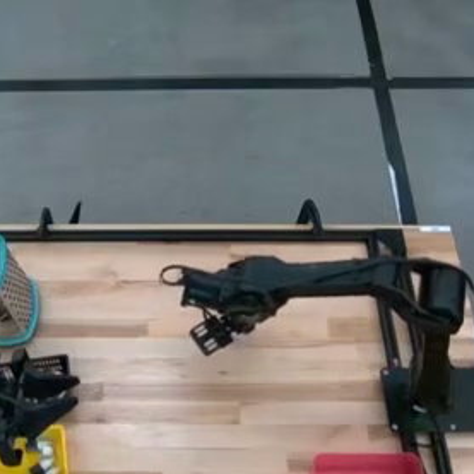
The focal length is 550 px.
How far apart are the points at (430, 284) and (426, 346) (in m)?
0.13
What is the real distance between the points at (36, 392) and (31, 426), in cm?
6.4
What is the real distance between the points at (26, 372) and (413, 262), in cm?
53.1
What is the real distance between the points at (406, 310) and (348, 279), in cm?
8.2
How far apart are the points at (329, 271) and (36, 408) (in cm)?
42.6
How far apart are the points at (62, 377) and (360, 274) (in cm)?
41.6
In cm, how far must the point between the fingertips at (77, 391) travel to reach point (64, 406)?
3.1
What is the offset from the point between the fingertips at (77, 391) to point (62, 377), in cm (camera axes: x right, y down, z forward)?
-2.3, -1.6, 1.6
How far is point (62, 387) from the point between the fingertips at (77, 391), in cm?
3.4
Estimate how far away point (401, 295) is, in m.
0.69
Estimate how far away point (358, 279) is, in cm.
70.8
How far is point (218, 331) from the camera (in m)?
0.96
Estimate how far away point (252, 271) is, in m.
0.80
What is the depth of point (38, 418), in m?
0.70
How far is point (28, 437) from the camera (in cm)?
68.3
